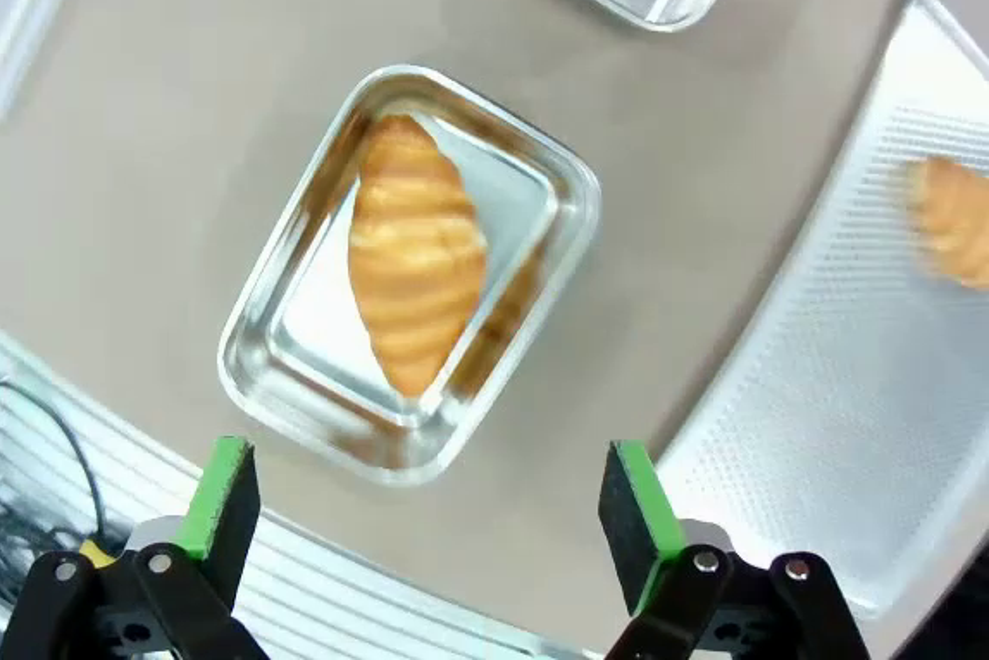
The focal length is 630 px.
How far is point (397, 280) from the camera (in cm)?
29.4
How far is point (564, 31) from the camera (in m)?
0.316
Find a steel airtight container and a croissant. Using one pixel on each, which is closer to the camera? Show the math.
Steel airtight container: pixel (281, 352), depth ≈ 34.2 cm
Croissant: pixel (414, 254), depth ≈ 29.2 cm
Compare the depths: 29.2 < 34.2
Answer: croissant
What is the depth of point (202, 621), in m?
0.075
